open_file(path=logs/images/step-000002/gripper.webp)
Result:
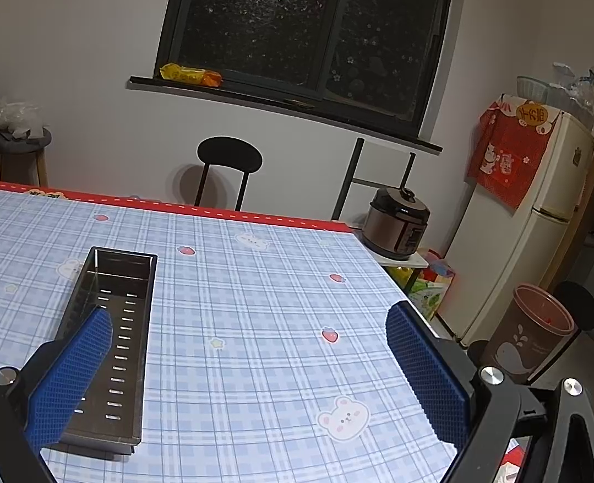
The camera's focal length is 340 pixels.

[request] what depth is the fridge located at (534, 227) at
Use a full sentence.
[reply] The distance from the camera to the fridge located at (534, 227) is 1.370 meters.
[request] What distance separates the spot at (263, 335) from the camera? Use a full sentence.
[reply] The distance from the camera to the spot at (263, 335) comes out to 0.432 meters.
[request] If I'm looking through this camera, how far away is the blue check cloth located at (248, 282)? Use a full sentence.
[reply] The z-distance from the camera to the blue check cloth located at (248, 282) is 0.523 meters.
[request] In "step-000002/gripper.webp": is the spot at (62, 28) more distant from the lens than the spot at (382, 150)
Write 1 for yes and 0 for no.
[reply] 0
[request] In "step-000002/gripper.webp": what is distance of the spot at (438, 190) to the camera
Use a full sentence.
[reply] The distance between the lens and the spot at (438, 190) is 1.857 meters.
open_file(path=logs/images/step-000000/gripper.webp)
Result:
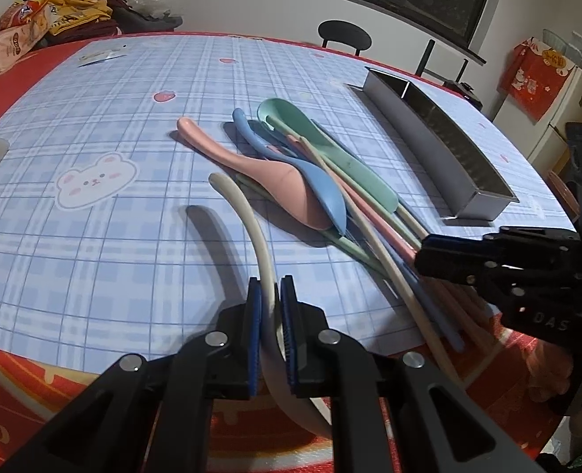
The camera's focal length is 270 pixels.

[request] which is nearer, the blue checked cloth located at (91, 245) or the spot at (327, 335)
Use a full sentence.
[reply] Of the blue checked cloth located at (91, 245) and the spot at (327, 335), the one in front from the camera's view is the spot at (327, 335).
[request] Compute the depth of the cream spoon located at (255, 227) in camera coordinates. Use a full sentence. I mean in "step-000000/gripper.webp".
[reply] Measured from the camera, the cream spoon located at (255, 227) is 0.131 meters away.
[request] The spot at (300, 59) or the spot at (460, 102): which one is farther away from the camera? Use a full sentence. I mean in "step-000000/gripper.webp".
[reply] Between the spot at (300, 59) and the spot at (460, 102), the object deeper in the scene is the spot at (460, 102).
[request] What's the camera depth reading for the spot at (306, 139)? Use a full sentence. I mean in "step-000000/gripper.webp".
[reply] The spot at (306, 139) lies at roughly 0.221 meters from the camera.
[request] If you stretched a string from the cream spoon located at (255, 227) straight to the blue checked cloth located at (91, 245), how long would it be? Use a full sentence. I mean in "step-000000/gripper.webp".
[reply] From the cream spoon located at (255, 227) to the blue checked cloth located at (91, 245) it is 0.100 meters.
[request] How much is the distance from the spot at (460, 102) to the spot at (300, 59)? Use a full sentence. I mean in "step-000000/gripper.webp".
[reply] The spot at (460, 102) and the spot at (300, 59) are 0.521 meters apart.
